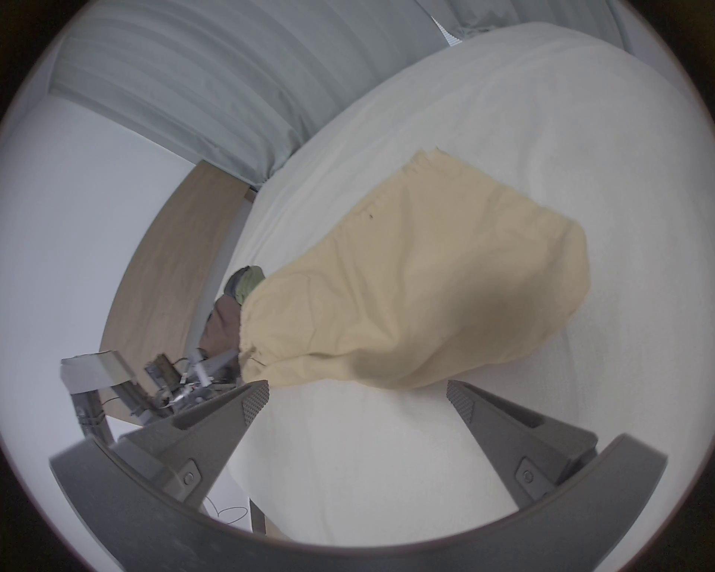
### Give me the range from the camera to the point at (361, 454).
about 16.2 centimetres

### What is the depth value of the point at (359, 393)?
about 19.4 centimetres

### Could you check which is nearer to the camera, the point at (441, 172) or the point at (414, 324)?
the point at (414, 324)

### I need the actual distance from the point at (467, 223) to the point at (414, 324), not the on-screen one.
about 11.4 centimetres

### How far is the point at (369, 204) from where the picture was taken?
about 28.5 centimetres

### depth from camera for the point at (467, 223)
about 17.3 centimetres

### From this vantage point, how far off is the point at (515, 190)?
about 14.6 centimetres

